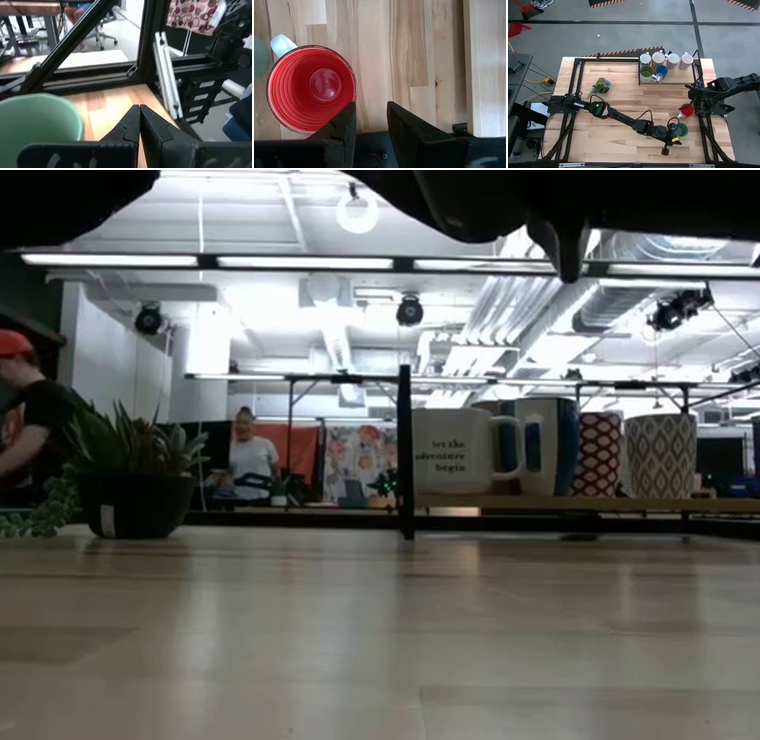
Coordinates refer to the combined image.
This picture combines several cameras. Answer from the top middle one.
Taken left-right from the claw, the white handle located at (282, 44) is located 9 centimeters to the left.
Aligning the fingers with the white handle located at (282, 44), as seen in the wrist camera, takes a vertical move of 4 centimeters up.
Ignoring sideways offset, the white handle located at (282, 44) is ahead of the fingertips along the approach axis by 7 centimeters.
